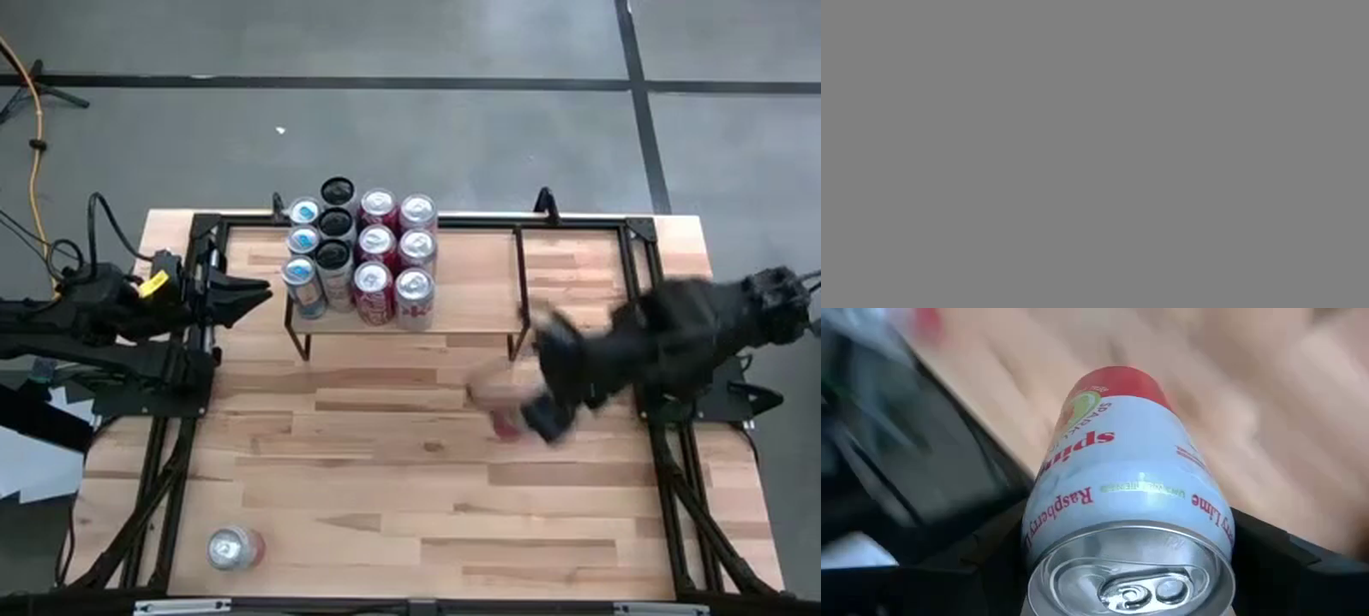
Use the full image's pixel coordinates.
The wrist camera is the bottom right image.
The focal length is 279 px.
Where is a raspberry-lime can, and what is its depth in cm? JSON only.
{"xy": [1134, 491], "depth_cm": 6.9}
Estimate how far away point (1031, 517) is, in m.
0.079
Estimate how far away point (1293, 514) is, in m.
0.364
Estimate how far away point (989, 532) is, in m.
0.074
